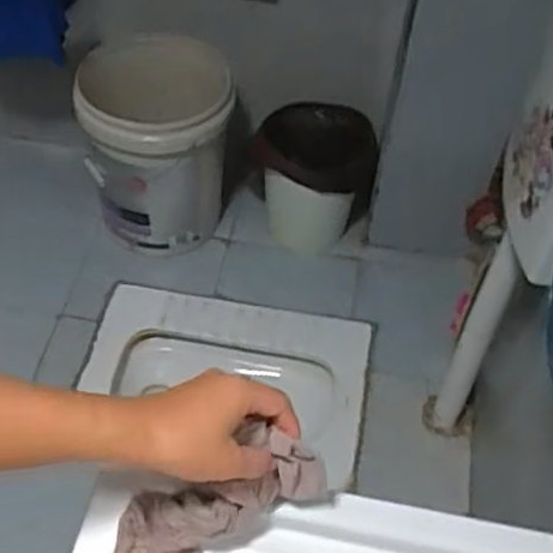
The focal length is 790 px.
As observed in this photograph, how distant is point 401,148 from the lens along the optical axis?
5.767 ft

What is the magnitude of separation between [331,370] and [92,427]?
4.066 ft

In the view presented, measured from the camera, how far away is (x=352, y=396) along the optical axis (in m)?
1.596

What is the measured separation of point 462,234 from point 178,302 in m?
0.658

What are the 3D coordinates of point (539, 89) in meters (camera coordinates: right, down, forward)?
(0.304, -0.214, 0.963)

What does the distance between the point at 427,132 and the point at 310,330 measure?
48.5cm

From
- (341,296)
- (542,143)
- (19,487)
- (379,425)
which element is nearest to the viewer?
(542,143)

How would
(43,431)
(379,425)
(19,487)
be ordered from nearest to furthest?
(43,431) → (19,487) → (379,425)

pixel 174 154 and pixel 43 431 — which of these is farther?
pixel 174 154

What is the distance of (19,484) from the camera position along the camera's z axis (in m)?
1.357

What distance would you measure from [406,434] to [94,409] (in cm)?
119.2

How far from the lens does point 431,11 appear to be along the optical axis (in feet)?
5.164

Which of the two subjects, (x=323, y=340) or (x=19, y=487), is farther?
(x=323, y=340)

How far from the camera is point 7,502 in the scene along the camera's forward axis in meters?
1.346

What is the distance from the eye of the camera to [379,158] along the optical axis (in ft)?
5.706

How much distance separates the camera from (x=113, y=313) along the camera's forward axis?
1.698 meters

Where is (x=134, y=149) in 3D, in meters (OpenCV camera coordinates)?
(-0.280, -0.248, 1.580)

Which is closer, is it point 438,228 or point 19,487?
point 19,487

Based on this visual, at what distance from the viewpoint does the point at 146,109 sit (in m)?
1.688

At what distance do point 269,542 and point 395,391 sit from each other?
105.6 centimetres

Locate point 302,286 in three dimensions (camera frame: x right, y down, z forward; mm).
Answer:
(57, 23, 1758)

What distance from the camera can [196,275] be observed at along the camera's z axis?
1.786m

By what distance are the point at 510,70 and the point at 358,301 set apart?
0.546 m
